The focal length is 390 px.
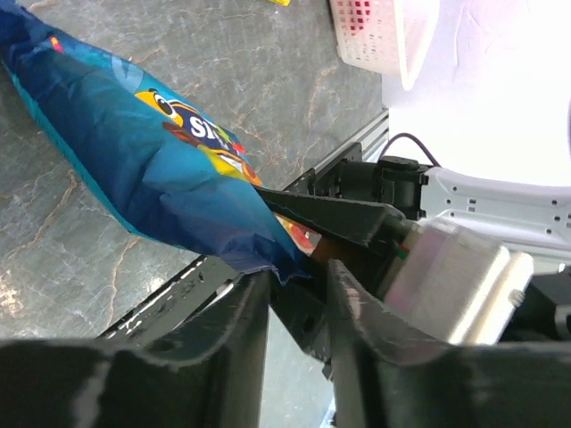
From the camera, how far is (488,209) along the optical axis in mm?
456

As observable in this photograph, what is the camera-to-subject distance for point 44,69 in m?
0.180

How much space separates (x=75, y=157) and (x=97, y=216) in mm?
93

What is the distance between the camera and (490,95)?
721 millimetres

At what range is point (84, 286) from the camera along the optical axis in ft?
0.840

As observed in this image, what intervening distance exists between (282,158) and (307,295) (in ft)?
0.998

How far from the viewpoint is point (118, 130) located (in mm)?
169

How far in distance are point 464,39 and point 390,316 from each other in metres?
0.771

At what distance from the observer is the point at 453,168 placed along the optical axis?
2.670ft

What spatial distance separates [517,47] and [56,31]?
0.738 m

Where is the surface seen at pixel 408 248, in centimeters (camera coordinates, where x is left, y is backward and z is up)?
(-5.3, -16.3, -1.5)

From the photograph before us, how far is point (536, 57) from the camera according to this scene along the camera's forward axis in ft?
2.164

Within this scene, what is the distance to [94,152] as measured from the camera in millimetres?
169

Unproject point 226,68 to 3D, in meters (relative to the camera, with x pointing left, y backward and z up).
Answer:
(0.053, -0.352, 0.132)

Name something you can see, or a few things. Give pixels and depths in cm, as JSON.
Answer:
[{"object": "glossy blue plastic candy bag", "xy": [140, 160], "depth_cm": 16.6}]

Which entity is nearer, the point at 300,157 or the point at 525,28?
the point at 300,157

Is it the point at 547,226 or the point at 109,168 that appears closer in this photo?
the point at 109,168

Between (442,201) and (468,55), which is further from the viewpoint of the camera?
(468,55)
